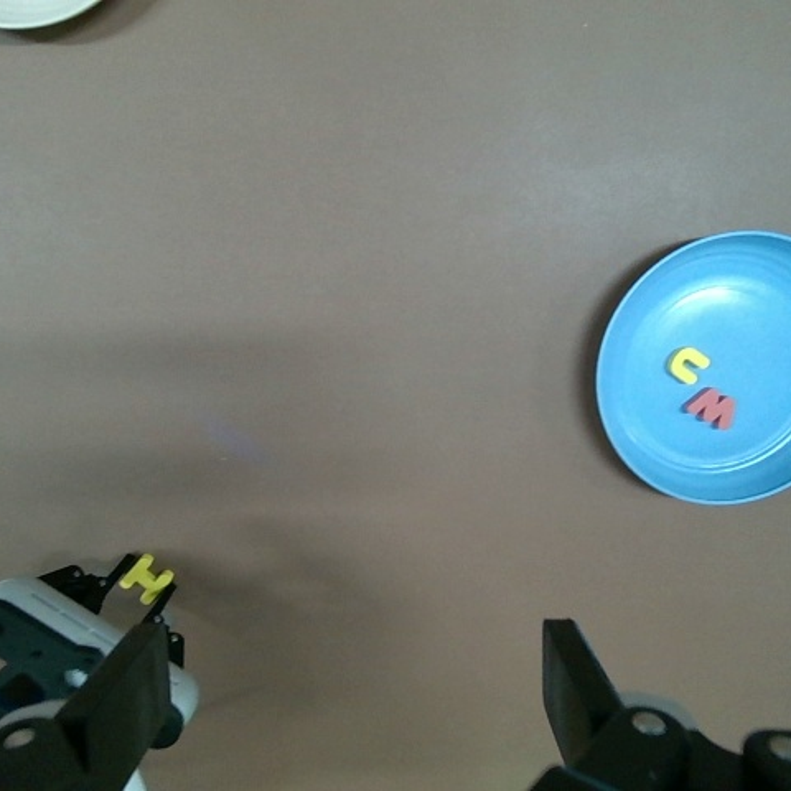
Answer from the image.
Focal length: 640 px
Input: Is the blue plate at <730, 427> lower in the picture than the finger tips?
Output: no
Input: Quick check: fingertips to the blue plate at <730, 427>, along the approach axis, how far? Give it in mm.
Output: 311 mm
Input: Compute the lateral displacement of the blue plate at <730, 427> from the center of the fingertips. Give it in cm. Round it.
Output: 26 cm right
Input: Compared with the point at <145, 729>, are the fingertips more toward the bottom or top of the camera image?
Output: top
